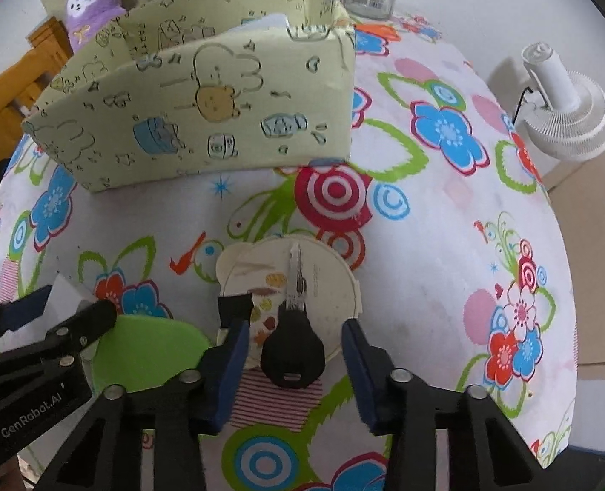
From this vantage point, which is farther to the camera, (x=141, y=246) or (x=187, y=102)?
(x=141, y=246)

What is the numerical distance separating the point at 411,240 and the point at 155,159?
171 mm

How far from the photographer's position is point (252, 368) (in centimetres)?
13.1

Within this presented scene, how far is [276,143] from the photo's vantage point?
14.1 cm

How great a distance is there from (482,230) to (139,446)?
0.746 feet

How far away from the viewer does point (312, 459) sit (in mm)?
113

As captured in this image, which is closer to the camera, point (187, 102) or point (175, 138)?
point (187, 102)

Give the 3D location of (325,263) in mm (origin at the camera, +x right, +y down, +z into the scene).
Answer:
(13, 10, 143)

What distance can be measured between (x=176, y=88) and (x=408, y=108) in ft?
0.638

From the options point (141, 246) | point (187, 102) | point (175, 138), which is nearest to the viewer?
point (187, 102)

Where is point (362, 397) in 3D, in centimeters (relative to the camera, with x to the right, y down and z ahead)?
(2.0, 4.9, 7.4)

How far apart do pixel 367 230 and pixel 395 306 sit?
0.049m

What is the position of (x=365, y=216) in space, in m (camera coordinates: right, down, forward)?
(0.040, -0.019, 0.163)

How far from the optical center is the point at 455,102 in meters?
0.213

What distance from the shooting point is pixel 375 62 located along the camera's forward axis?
0.228m

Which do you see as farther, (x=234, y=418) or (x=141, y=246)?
(x=141, y=246)

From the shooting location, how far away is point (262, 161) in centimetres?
15.7

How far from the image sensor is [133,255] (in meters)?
0.151

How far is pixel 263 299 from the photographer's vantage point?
0.136m

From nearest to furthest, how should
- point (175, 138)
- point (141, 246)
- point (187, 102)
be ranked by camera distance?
point (187, 102)
point (175, 138)
point (141, 246)

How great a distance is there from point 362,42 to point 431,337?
1.066 feet

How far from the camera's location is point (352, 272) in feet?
0.493

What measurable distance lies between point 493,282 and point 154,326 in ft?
0.736
